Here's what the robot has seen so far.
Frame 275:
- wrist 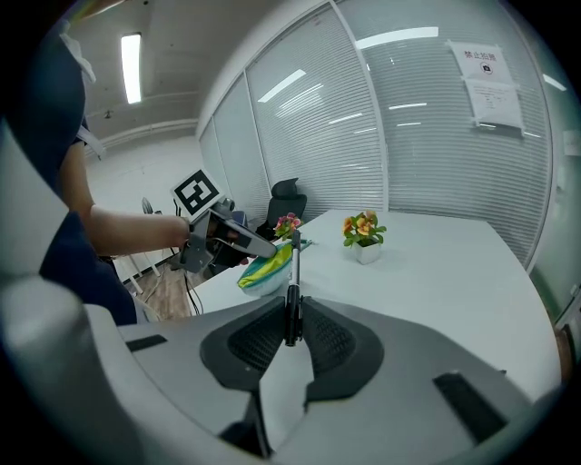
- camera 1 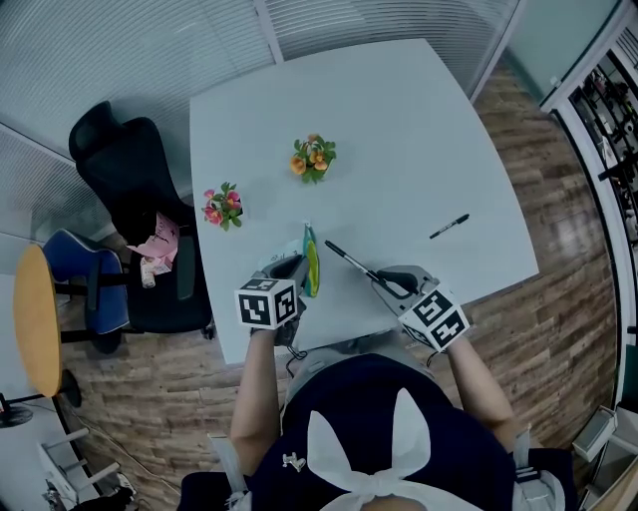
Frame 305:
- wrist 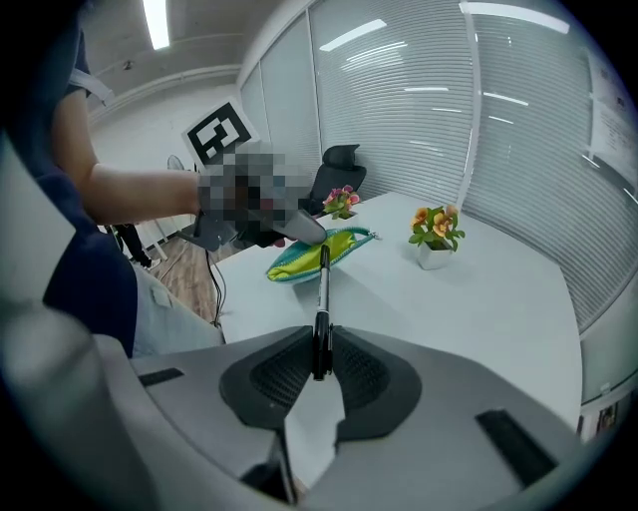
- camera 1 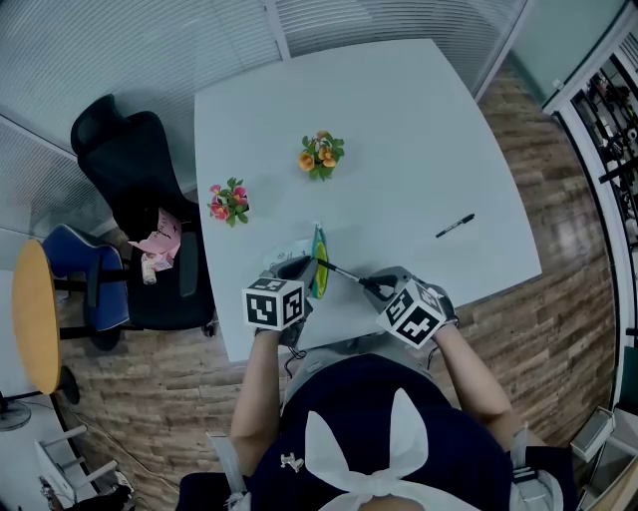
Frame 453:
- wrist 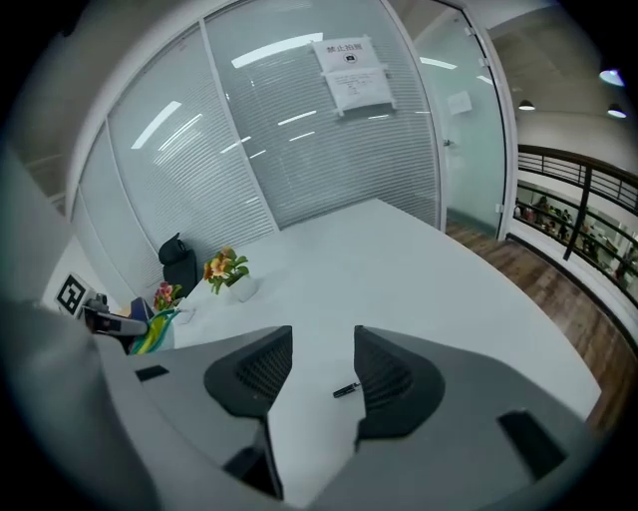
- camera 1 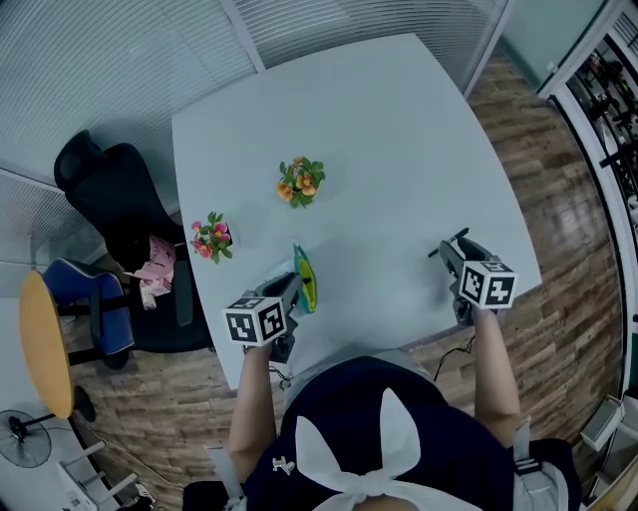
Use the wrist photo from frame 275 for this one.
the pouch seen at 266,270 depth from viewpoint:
23 cm
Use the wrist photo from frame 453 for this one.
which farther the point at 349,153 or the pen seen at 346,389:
the point at 349,153
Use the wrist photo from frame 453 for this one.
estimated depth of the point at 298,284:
38 cm
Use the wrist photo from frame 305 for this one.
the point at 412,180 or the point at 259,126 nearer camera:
the point at 412,180
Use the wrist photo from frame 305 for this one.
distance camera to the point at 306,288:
33 cm
